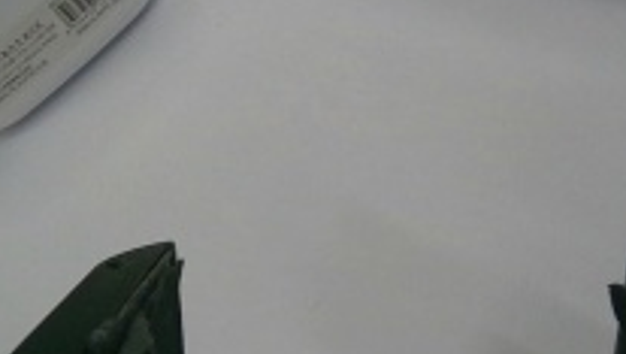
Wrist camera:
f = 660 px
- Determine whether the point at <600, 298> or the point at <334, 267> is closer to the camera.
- The point at <600, 298>, it seems.
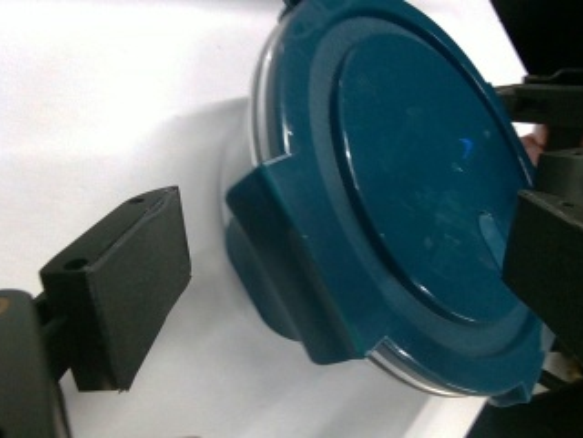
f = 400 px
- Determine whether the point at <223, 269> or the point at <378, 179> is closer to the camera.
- The point at <378, 179>, it seems.
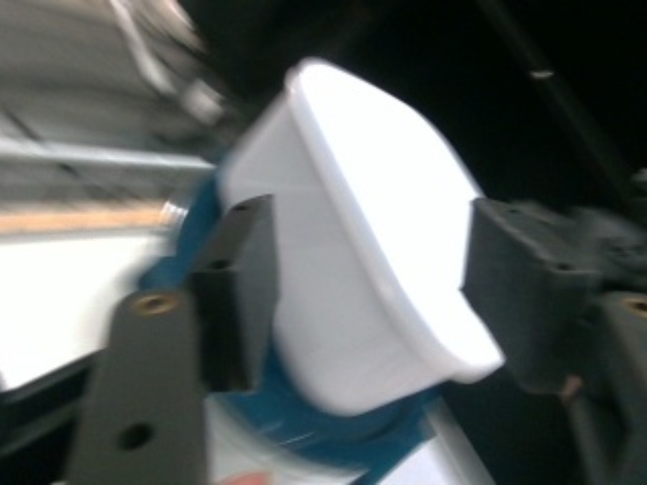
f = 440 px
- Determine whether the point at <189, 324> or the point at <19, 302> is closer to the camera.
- The point at <189, 324>, it seems.
